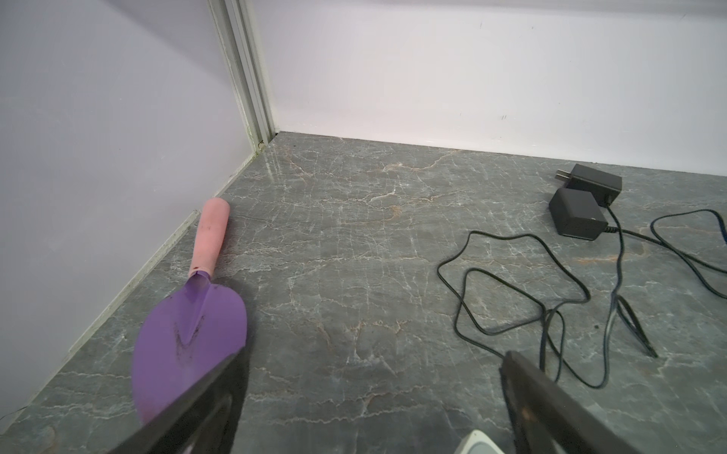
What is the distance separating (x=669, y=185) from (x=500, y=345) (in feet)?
1.19

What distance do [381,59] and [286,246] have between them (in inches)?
11.22

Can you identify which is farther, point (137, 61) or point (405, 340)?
point (137, 61)

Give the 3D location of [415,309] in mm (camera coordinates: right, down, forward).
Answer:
(41, 68, 217)

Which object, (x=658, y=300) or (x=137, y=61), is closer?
(x=658, y=300)

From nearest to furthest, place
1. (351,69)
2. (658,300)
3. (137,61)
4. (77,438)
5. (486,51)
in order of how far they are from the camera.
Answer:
(77,438) → (658,300) → (137,61) → (486,51) → (351,69)

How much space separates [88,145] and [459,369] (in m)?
0.36

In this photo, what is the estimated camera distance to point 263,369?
0.18 m

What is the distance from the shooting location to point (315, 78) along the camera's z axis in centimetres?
40.1

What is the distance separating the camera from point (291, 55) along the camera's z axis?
387 millimetres

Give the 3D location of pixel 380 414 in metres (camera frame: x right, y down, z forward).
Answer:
(0.008, 0.116, 0.166)

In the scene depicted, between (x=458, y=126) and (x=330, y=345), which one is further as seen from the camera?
(x=458, y=126)

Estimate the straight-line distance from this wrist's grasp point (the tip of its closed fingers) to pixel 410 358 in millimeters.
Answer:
110

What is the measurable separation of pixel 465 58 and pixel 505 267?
27.4 cm

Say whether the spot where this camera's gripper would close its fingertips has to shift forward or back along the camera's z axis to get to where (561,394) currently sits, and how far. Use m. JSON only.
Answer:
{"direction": "back", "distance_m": 0.018}

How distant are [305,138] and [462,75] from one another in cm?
25.5

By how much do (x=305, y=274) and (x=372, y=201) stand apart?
0.393ft

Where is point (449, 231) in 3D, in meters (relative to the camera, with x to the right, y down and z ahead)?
(0.089, 0.008, 0.280)

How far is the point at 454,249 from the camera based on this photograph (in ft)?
0.86

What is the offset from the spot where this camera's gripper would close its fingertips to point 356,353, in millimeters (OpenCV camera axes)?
(-8, 40, 98)

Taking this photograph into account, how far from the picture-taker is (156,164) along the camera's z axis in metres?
0.29

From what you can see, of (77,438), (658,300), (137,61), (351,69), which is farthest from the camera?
(351,69)

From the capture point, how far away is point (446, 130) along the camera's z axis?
414mm

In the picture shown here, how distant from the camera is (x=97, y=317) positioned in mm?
247

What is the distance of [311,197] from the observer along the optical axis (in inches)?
12.58

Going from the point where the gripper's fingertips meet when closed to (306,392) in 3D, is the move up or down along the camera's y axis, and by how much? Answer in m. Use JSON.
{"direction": "down", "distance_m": 0.057}

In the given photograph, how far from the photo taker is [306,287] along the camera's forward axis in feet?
0.76
